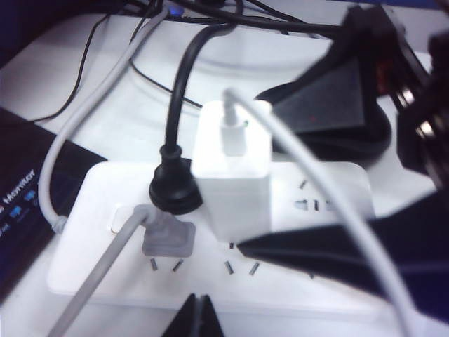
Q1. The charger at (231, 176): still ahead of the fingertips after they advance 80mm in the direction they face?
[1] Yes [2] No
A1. 2

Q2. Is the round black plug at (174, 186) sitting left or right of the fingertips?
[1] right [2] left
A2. 2

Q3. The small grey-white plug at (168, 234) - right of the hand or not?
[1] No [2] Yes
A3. 1

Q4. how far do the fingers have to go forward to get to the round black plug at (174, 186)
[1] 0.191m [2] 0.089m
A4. 2

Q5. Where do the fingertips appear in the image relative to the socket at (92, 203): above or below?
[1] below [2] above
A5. 1

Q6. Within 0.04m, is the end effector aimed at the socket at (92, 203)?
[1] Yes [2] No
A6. 2

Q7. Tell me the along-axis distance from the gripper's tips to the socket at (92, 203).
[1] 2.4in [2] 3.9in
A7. 2

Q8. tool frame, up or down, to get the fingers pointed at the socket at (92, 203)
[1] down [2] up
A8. 1

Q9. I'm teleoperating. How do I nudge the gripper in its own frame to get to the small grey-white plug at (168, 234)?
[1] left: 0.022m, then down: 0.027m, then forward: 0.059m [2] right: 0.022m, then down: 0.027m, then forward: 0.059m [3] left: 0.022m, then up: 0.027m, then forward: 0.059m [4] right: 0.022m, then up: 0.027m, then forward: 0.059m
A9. 1

